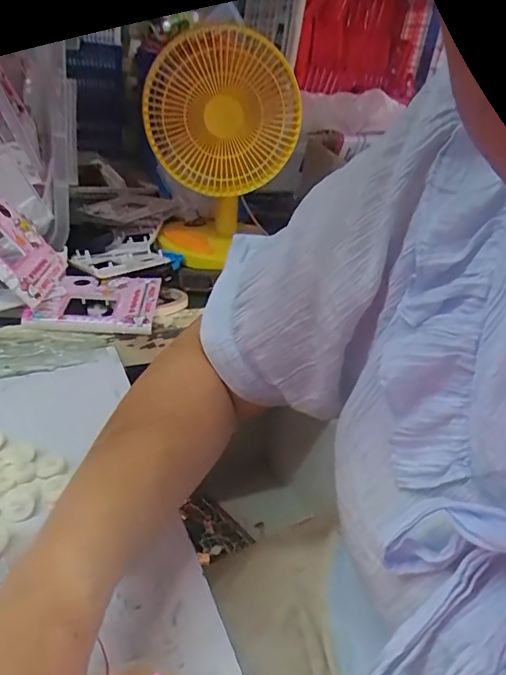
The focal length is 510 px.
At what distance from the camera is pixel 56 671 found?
0.191 m

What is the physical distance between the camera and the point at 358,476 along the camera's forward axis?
0.990ft

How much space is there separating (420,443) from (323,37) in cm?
208.3

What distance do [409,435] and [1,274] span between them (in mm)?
472

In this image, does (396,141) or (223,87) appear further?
(223,87)

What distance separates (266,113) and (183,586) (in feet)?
1.971

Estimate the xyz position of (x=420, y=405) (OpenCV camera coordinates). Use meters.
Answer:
(0.085, 0.035, 0.259)

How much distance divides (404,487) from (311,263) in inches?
5.43

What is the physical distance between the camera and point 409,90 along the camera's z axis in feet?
7.437

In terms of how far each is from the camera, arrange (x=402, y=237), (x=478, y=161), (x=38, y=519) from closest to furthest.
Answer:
1. (x=478, y=161)
2. (x=402, y=237)
3. (x=38, y=519)

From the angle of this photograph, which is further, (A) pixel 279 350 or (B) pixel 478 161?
(A) pixel 279 350

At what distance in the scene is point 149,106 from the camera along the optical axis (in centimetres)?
69.2

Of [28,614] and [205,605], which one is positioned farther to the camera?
[205,605]

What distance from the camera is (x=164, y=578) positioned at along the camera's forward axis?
1.140 feet

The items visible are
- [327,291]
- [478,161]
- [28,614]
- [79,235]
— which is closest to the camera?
[28,614]

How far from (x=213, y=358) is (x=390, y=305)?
5.41 inches

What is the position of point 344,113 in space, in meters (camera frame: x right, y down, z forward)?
(0.282, -0.691, 1.564)

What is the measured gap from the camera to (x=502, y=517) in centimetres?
20.4

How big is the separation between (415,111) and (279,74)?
0.489 metres

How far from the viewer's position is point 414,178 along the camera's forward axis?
0.827ft

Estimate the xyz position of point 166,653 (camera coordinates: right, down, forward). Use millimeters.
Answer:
(-53, 192, 308)

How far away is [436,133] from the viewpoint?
0.244 meters

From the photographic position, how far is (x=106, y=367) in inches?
21.90
